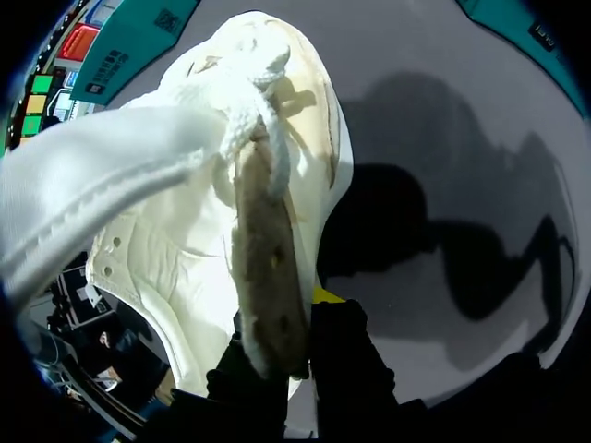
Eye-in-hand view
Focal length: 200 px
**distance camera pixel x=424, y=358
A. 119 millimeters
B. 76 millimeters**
A. 119 millimeters

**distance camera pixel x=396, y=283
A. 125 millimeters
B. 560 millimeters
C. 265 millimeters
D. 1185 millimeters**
A. 125 millimeters

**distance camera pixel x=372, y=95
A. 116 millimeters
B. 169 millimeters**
A. 116 millimeters

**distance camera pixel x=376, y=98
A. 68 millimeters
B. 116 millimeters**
B. 116 millimeters

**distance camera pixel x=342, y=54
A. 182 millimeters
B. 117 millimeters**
B. 117 millimeters

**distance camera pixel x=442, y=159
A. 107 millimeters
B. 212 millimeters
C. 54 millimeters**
A. 107 millimeters

